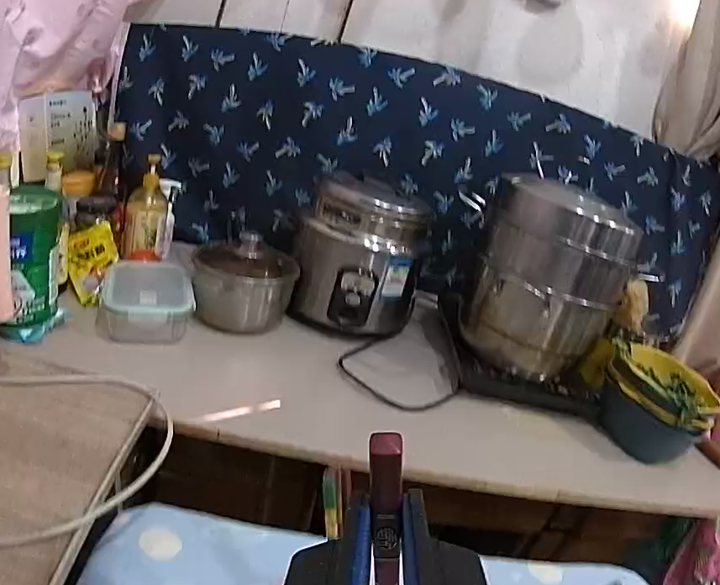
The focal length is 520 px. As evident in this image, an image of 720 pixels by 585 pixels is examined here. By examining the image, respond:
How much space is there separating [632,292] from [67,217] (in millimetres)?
1067

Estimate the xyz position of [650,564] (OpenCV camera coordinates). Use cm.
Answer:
(64.7, 58.2, 89.4)

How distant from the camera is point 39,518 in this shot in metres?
0.376

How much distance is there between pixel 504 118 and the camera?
1.045 meters

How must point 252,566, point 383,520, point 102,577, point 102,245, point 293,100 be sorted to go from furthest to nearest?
point 293,100 → point 102,245 → point 252,566 → point 102,577 → point 383,520

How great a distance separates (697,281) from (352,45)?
37.47 inches

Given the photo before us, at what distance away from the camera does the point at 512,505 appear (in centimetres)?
81.2

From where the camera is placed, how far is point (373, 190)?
89.5cm

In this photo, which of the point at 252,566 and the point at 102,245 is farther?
the point at 102,245

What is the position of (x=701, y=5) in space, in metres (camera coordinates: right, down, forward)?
(0.839, -0.779, 0.958)

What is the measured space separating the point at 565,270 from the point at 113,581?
748 mm

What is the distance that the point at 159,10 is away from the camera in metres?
1.043

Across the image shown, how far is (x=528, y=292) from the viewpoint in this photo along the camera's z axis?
0.795 m

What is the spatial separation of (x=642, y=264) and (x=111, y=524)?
3.853 feet

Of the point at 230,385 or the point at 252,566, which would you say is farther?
the point at 230,385

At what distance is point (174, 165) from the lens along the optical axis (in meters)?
1.123

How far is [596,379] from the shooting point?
92.6cm
